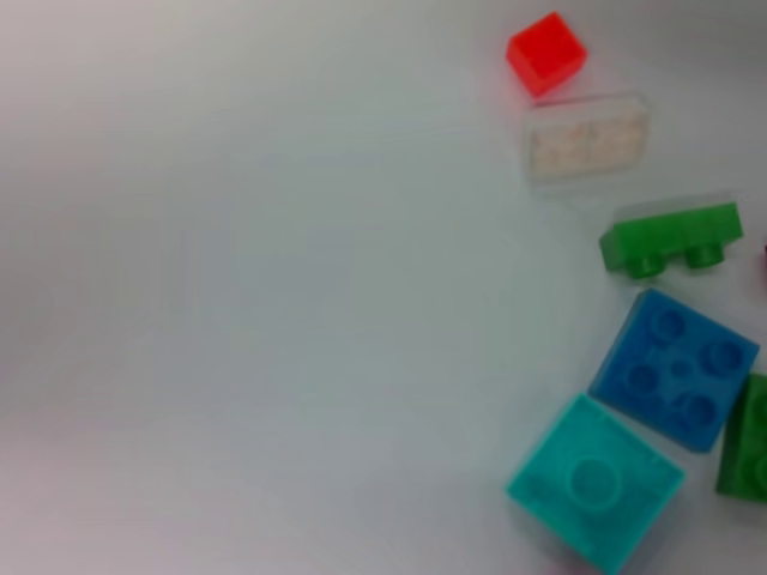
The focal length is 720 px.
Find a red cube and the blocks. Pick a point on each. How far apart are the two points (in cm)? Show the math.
Red cube: at (544, 53), depth ≈ 20.0 cm
Blocks: at (596, 482), depth ≈ 17.8 cm
Difference across the image ≈ 11.2 cm
Depth difference = 20.0 - 17.8 = 2.2 cm
Distance = √(difference across the image² + depth difference²) = √(11.2² + 2.2²) = 11.4 cm
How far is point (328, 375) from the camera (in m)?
0.194
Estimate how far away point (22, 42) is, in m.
0.215
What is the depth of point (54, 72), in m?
0.213
